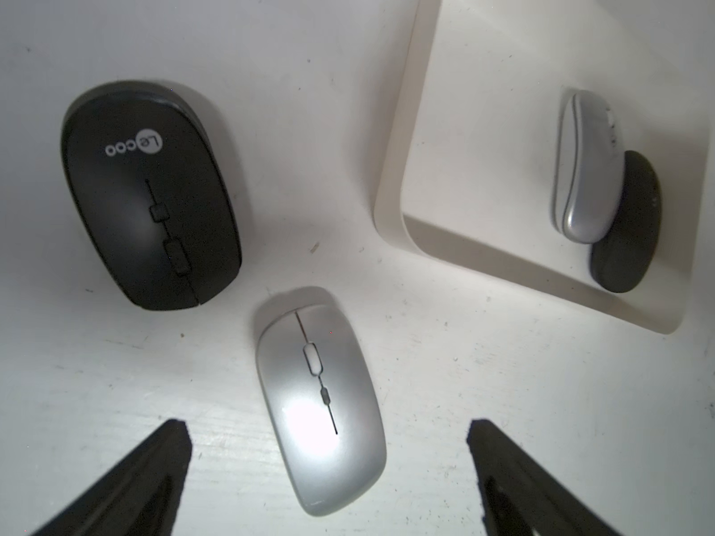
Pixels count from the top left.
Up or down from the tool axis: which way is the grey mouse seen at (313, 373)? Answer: down
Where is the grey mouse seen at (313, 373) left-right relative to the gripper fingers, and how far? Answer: left: 9 mm
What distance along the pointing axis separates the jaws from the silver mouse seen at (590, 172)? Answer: 162 mm
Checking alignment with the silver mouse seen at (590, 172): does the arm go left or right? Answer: right
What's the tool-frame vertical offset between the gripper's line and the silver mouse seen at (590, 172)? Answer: up: 44 mm
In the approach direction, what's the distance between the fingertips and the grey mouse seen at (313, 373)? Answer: 52 mm
